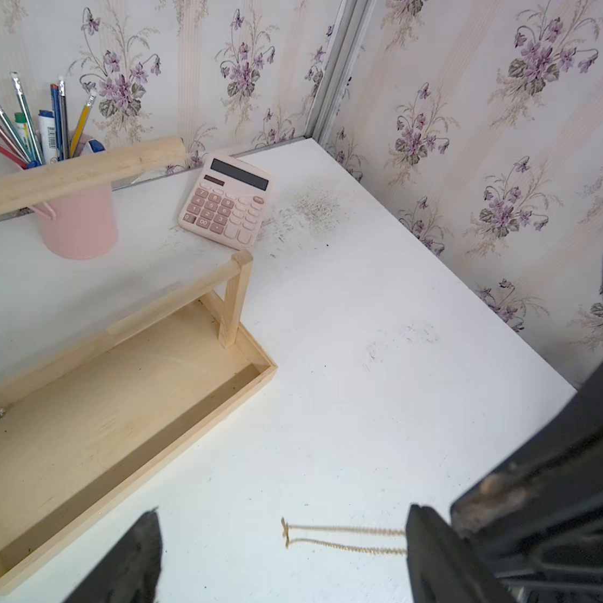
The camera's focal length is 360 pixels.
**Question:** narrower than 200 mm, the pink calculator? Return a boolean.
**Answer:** True

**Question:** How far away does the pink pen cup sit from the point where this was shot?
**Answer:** 426 mm.

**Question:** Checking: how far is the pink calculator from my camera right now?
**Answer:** 577 mm.

